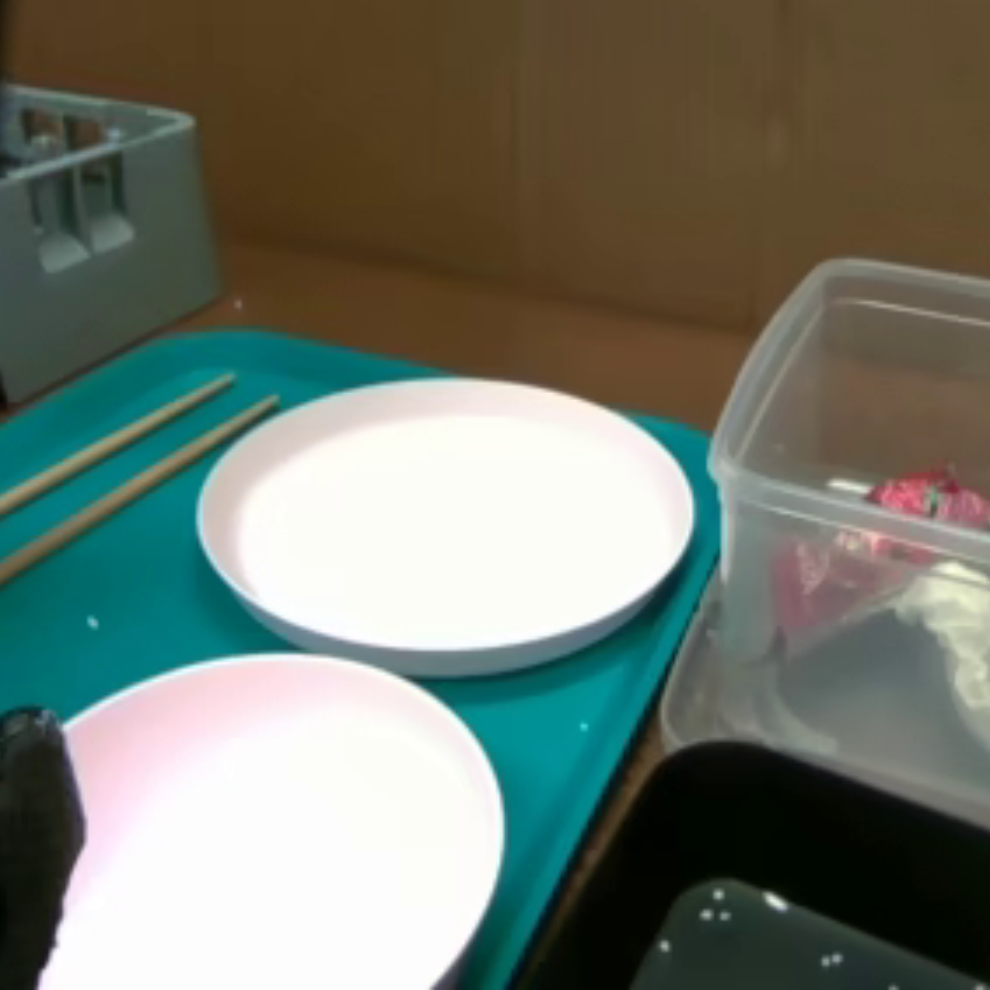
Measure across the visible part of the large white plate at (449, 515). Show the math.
Physical size ≈ 17.9 cm
Edge pixels: (201, 526), (690, 526)
Size in pixels = 690 − 201 = 489 px
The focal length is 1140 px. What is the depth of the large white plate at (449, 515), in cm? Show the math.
Depth = focal length × physical size ÷ size in pixels = 1140 × 17.9 ÷ 489 = 41.7 cm
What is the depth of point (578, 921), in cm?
26.1
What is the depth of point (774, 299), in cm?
63.7
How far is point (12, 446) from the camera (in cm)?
47.2
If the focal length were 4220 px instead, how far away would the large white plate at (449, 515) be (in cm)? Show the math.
Depth = focal length × physical size ÷ size in pixels = 4220 × 17.9 ÷ 489 = 154.5 cm
